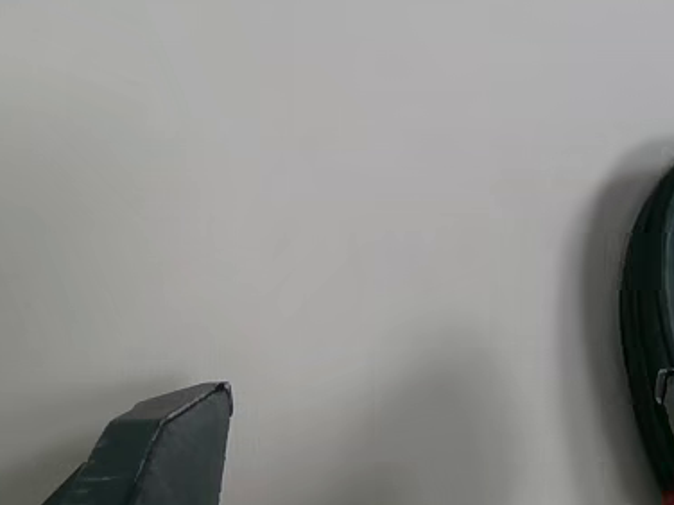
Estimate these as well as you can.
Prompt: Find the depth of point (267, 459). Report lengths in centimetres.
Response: 11.2cm.

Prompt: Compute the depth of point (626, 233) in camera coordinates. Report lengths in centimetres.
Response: 16.5cm.

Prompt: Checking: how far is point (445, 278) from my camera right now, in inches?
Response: 5.6in.

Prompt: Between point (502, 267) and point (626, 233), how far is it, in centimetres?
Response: 3.8cm.

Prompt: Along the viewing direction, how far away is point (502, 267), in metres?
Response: 0.149m.

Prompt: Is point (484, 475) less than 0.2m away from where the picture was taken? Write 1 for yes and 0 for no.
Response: 1

